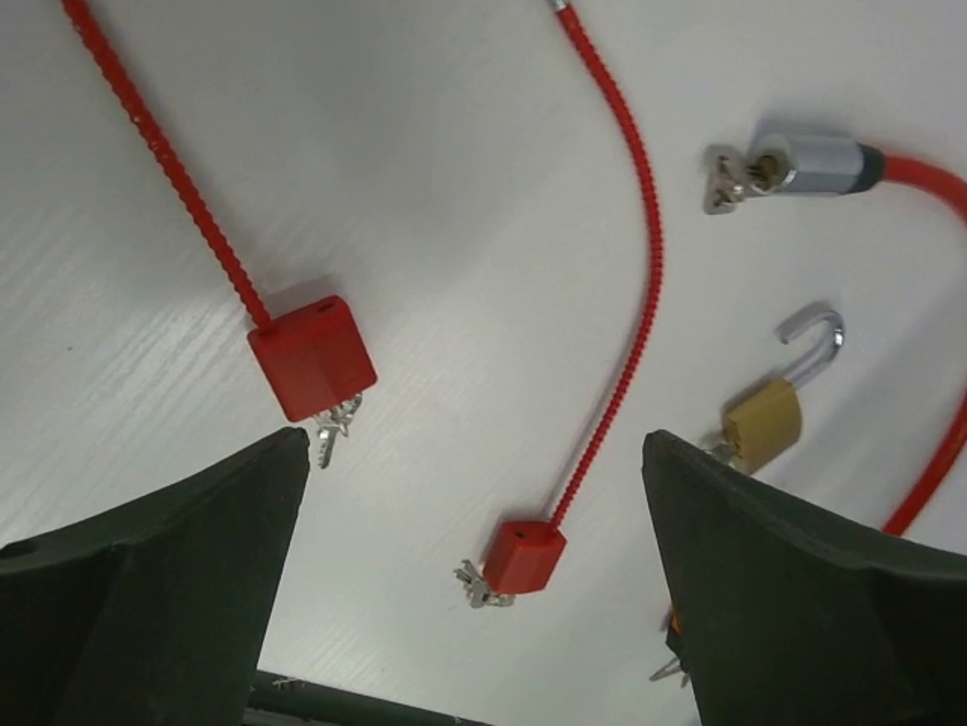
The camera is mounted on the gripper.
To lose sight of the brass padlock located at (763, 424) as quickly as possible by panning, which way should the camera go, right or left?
left
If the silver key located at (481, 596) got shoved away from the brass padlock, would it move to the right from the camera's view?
no
